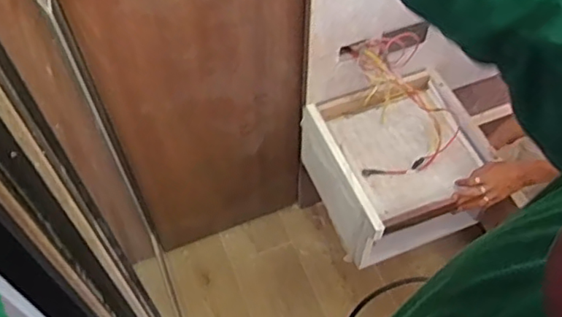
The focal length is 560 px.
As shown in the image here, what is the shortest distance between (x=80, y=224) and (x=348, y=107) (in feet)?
3.068

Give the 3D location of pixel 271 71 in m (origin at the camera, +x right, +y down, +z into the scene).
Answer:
(-0.021, -0.196, 1.280)

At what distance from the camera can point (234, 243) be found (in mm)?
1773

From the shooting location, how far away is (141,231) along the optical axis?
1.574 metres

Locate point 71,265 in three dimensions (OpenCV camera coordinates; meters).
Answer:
(-0.221, 0.113, 0.595)

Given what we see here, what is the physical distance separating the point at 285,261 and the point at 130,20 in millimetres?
961

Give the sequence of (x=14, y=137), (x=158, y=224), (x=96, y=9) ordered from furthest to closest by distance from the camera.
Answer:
(x=158, y=224)
(x=96, y=9)
(x=14, y=137)

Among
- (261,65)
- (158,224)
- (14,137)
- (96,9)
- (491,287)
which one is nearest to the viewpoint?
(491,287)

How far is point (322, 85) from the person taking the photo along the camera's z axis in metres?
1.306

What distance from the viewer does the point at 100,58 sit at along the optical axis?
105.0 cm

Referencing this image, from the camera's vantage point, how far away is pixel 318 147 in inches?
51.66

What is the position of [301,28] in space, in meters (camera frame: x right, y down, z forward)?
(0.043, -0.281, 1.221)

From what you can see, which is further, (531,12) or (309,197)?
(309,197)

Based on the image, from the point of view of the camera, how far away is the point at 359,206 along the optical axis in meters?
1.242

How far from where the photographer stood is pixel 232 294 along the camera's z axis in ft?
5.487

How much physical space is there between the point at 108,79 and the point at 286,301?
882mm

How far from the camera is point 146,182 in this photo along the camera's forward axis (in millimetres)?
1427

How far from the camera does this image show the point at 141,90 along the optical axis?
115.5 cm

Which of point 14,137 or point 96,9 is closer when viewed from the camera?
point 14,137

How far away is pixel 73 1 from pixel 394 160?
0.748m

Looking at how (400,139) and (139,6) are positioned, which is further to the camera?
(400,139)

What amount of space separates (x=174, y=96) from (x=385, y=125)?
0.506 metres

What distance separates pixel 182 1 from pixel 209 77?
20.7 centimetres
